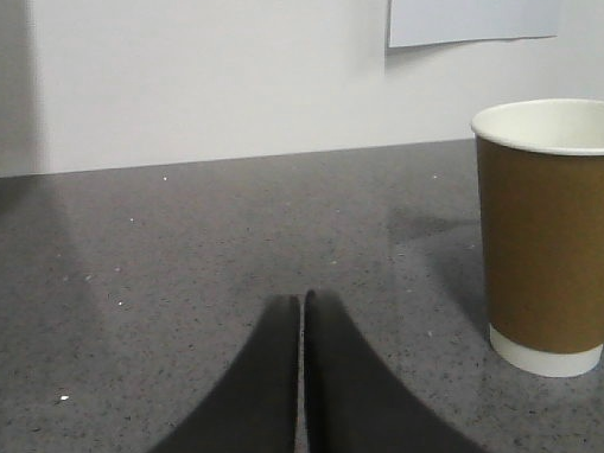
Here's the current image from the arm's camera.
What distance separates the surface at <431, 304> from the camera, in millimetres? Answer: Roughly 377 millimetres from the viewpoint.
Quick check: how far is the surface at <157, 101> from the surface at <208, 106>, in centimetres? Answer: Approximately 5.8 centimetres.
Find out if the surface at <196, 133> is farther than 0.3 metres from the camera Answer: Yes
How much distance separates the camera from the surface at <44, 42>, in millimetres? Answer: About 621 millimetres.
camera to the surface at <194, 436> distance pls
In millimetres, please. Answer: Depth: 71 millimetres.
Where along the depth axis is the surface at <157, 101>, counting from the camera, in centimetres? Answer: 66.1 centimetres.
